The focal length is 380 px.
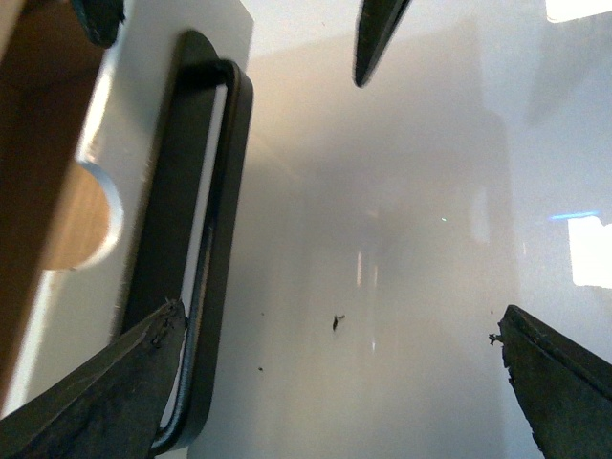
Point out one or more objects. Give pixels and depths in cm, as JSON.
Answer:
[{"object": "handle", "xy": [215, 240], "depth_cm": 15.7}]

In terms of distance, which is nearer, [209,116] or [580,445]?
[580,445]

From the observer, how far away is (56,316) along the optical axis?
4.90 inches

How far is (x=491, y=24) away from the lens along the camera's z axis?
33.9 cm

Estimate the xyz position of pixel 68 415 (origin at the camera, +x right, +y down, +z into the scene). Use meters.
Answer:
(-0.039, 0.030, 0.062)

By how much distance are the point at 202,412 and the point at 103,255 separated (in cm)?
6.9

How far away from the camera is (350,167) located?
1.169ft

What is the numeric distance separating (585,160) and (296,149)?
0.245 metres

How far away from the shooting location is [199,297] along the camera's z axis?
0.484ft

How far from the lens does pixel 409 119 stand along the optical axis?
0.345 m

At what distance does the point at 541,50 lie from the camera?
308 millimetres

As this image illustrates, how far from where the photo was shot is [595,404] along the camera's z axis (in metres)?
0.070

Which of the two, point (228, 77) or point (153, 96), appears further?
point (228, 77)

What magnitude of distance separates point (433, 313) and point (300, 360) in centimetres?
11.3

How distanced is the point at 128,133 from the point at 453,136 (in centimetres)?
26.2

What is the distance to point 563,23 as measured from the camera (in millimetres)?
306

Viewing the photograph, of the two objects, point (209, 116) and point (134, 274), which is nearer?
point (134, 274)

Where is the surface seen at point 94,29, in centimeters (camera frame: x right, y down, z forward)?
(-7.5, -7.3, 13.4)
